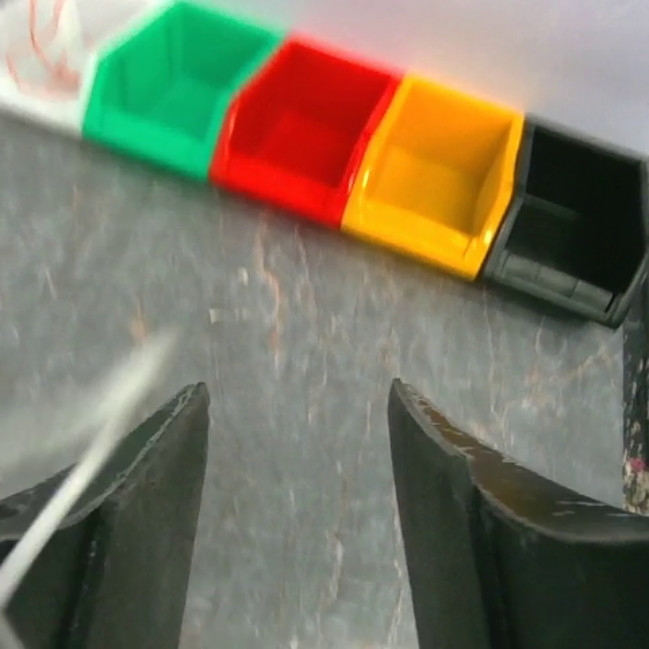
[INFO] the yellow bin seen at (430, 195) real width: 12.1 cm
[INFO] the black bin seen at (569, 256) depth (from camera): 55.0 cm
